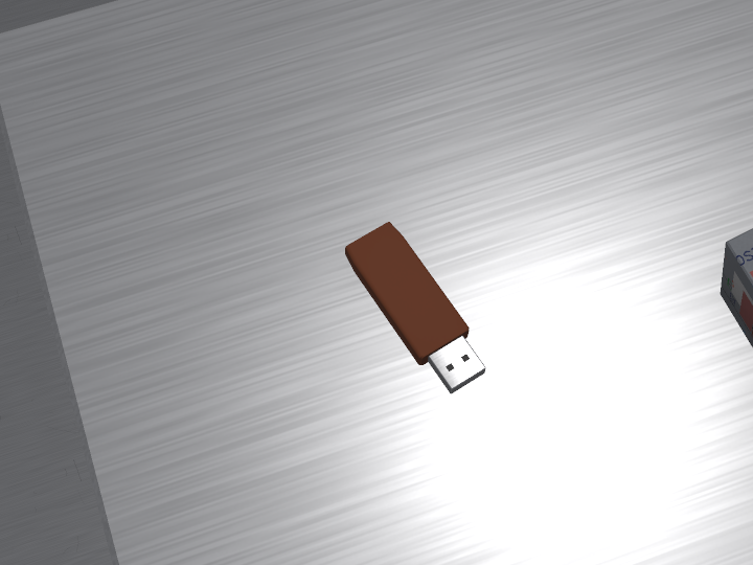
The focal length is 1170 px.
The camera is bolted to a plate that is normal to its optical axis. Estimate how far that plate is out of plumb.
66 deg.
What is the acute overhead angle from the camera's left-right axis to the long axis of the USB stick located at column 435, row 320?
57 deg.
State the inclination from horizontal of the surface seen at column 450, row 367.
0 deg.
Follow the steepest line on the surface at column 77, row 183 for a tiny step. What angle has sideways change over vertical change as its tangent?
90 deg.
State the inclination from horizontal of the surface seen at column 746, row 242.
15 deg.
